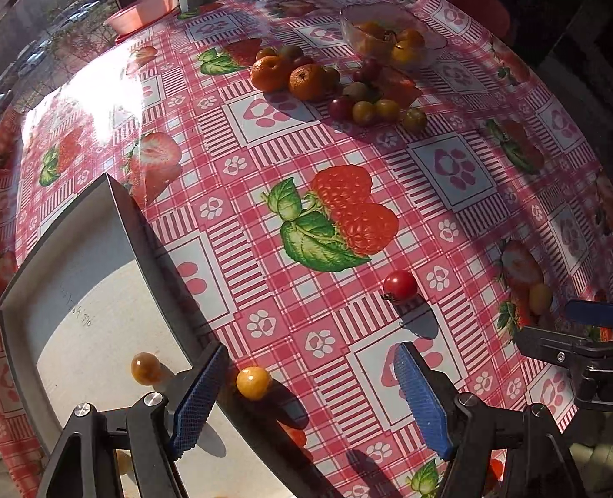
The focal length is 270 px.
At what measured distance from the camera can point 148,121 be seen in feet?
0.713

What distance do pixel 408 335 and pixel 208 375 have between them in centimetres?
13.3

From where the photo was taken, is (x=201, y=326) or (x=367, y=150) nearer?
(x=201, y=326)

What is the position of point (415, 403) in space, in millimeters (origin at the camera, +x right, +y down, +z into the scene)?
(41, 56, 81)

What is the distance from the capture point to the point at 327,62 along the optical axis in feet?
0.797

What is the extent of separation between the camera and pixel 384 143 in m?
0.209

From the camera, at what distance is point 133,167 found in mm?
201

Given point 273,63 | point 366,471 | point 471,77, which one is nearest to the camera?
point 366,471

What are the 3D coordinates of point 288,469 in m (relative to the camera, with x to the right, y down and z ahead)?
(-0.013, 0.146, 0.135)

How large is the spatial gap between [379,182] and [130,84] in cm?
32.8

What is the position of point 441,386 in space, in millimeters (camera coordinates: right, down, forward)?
(46, 46, 75)

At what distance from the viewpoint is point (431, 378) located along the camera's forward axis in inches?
3.12

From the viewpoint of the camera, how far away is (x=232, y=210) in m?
0.189

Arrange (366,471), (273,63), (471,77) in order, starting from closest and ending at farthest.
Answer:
(366,471)
(273,63)
(471,77)

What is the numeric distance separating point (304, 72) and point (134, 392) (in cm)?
28.6

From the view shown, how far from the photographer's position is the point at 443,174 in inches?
7.96

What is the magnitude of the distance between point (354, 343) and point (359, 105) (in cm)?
18.6

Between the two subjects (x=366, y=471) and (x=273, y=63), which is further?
(x=273, y=63)

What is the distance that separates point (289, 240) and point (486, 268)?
0.156 meters

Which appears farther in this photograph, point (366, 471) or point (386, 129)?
point (386, 129)

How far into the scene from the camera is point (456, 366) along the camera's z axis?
0.520 ft

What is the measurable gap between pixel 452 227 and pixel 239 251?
161 millimetres

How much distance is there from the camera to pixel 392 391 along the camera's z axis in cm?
15.4
